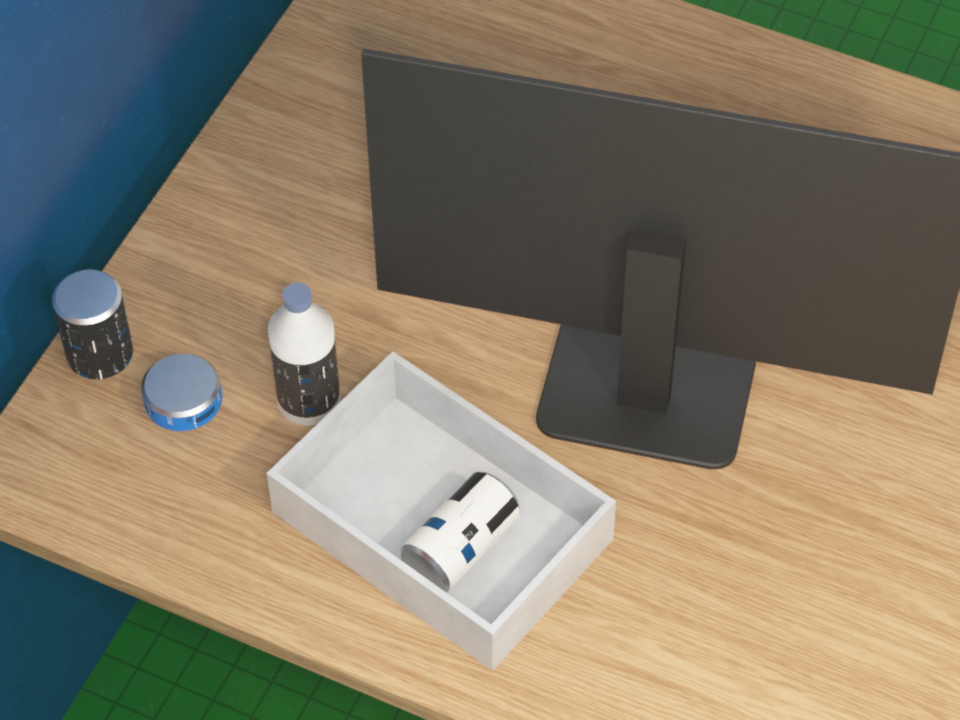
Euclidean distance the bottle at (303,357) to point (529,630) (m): 0.37
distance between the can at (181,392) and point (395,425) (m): 0.23
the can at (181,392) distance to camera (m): 2.60
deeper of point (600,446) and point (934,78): point (934,78)
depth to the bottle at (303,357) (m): 2.52
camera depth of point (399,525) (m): 2.54
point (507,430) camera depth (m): 2.52
